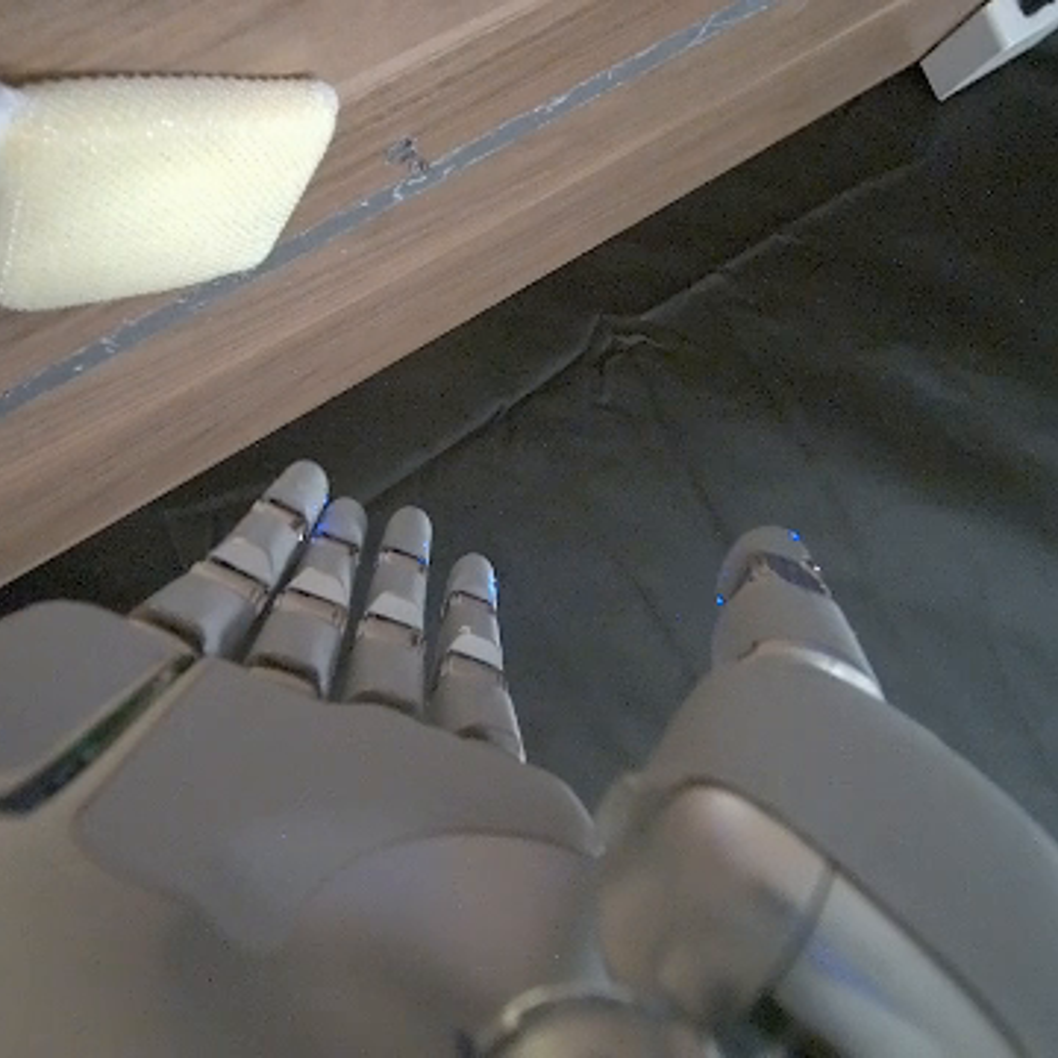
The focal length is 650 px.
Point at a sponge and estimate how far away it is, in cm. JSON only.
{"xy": [142, 183], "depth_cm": 17.8}
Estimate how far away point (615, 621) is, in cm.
56.9
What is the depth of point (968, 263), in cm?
62.9
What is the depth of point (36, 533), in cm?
42.9
